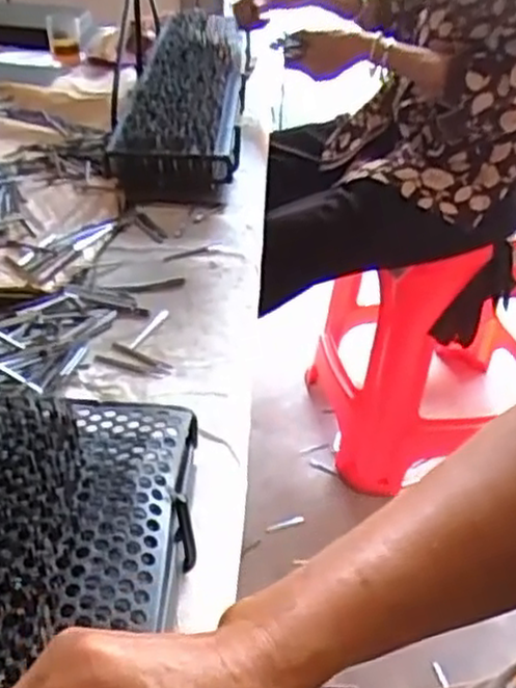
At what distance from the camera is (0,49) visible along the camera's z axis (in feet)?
4.538

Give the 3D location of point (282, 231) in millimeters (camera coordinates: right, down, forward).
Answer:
(36, -163, 1118)

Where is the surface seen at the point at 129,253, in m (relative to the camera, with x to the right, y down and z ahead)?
(-0.138, -0.097, 0.819)

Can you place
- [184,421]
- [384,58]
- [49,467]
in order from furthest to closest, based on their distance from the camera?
1. [384,58]
2. [184,421]
3. [49,467]

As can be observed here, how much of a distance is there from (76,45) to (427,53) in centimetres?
66.5

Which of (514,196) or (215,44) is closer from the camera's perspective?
(514,196)

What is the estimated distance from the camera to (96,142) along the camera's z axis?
103.6 centimetres

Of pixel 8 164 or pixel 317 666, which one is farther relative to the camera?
pixel 8 164

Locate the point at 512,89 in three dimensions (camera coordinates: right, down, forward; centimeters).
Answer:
(32.2, -32.1, 99.3)

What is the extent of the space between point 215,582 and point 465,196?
721 mm

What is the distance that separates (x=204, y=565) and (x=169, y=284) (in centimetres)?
30.3

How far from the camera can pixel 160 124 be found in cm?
91.0

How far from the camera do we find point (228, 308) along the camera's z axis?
0.751 m

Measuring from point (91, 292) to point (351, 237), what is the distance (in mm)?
474

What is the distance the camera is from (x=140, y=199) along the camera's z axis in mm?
902

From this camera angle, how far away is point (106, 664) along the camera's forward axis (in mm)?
250

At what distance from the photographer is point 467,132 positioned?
3.518 ft

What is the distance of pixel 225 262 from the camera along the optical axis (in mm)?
821

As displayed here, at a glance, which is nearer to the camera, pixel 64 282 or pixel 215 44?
pixel 64 282

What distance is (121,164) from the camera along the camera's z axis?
0.860m

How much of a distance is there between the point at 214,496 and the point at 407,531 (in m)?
0.263

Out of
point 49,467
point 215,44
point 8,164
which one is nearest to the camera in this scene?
point 49,467

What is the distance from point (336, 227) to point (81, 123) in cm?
42.2
